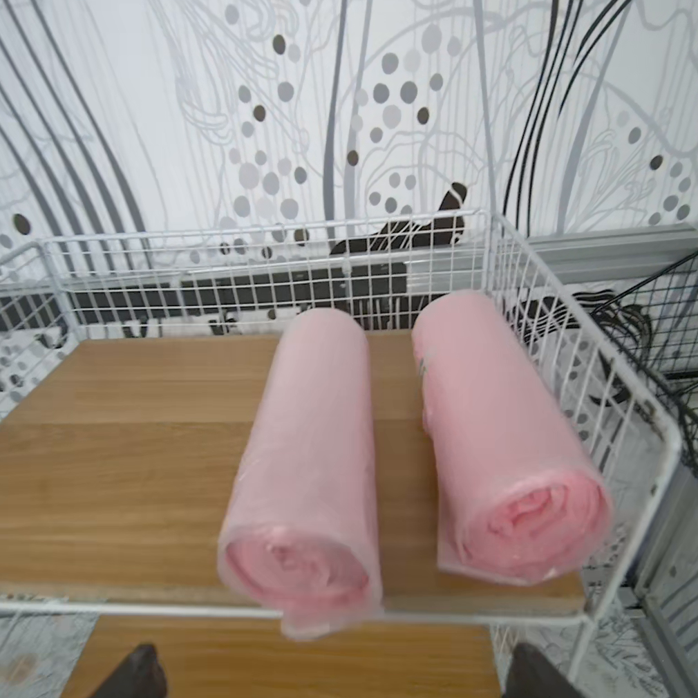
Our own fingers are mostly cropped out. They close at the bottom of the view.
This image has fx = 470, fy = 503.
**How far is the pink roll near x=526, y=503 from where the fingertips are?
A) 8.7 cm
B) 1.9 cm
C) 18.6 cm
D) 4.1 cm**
A

